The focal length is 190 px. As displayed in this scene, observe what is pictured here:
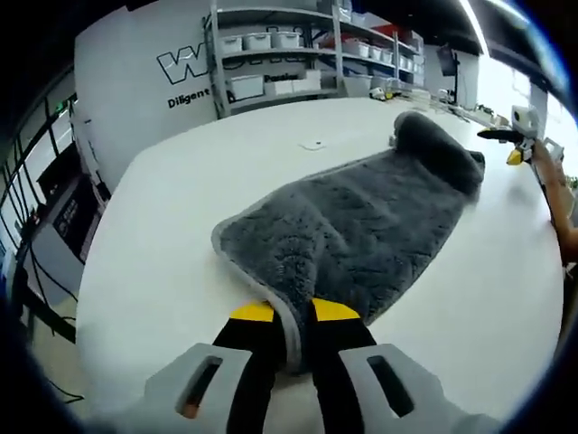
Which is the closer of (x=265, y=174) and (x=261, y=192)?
(x=261, y=192)

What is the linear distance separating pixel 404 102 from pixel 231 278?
56.47 inches

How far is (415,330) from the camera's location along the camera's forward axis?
0.100 metres

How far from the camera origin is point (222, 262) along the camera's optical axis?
16.6 centimetres

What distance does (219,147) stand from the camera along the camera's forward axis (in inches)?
16.41

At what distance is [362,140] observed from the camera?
0.374 m

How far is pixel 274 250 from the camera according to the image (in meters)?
0.139

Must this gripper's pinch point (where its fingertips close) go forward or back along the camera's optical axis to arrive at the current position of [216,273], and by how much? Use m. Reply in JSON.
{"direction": "forward", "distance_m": 0.033}

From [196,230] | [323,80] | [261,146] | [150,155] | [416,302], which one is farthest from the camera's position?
[323,80]

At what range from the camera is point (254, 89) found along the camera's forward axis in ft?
6.050

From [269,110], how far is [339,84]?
1929 millimetres

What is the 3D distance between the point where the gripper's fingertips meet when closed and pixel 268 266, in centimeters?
2.2

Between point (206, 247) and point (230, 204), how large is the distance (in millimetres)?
71

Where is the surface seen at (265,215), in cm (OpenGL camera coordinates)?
(-2.5, 0.1, -17.2)

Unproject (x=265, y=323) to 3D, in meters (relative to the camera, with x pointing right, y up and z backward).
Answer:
(-0.013, -0.051, -0.082)

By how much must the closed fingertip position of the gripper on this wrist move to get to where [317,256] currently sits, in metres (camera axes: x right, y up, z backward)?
(0.021, 0.021, -0.016)

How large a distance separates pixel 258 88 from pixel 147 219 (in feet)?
7.316

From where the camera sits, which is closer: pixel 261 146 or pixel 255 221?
pixel 255 221

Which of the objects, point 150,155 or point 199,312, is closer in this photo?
point 199,312

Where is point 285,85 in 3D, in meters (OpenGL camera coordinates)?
(-0.078, 1.511, -1.833)

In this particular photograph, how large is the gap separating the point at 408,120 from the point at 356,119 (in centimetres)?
32.2

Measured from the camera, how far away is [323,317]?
85 millimetres

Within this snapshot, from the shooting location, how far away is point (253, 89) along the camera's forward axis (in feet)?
5.995

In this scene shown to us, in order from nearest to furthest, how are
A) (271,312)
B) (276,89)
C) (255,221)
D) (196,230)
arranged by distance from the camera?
1. (271,312)
2. (255,221)
3. (196,230)
4. (276,89)

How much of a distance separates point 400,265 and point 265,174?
22.5 cm

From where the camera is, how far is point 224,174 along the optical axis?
30.3 cm

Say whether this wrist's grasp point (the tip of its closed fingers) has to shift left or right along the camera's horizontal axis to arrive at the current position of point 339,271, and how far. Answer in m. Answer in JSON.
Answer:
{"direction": "right", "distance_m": 0.037}
